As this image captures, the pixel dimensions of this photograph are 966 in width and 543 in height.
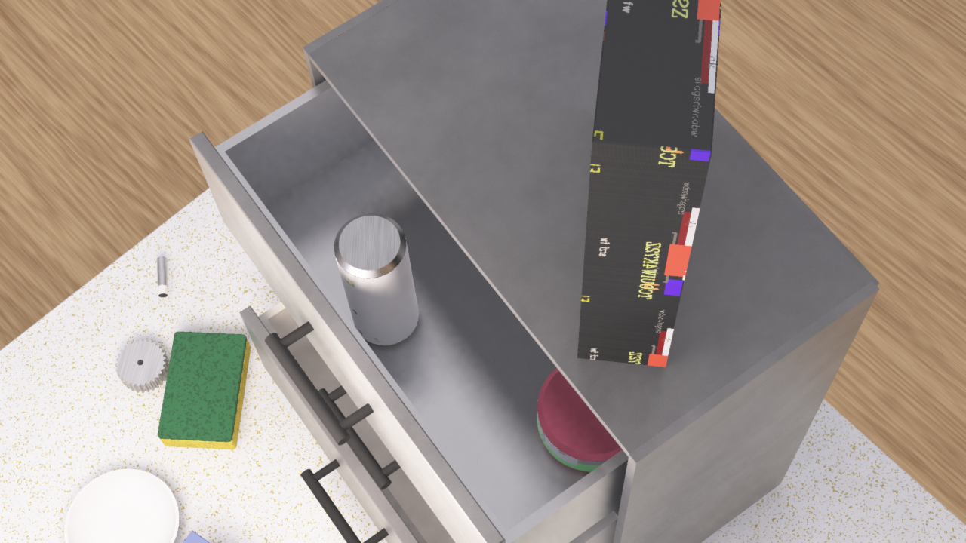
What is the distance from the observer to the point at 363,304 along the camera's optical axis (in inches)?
42.85

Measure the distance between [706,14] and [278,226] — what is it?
43.4 cm

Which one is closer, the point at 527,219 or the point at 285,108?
the point at 527,219

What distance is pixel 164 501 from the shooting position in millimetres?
1412

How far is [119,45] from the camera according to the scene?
97.14 inches

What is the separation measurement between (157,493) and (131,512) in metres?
0.03

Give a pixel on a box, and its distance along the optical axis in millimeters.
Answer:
(646,173), 756 millimeters

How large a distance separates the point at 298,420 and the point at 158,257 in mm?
241

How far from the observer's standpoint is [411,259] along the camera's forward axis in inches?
47.00

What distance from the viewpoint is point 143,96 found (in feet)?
7.94

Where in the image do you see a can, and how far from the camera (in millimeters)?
(377, 278), 1046 millimeters

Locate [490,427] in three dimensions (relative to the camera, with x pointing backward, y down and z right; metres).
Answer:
(-1.128, 0.122, 0.006)

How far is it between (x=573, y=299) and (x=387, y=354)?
206 mm

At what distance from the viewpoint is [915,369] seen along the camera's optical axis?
85.17 inches

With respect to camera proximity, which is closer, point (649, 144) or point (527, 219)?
point (649, 144)

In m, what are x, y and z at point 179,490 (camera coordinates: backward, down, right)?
(-1.433, 0.218, -0.301)

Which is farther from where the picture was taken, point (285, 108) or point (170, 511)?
point (170, 511)

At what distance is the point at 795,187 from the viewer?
7.562 ft

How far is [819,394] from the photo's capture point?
3.864ft
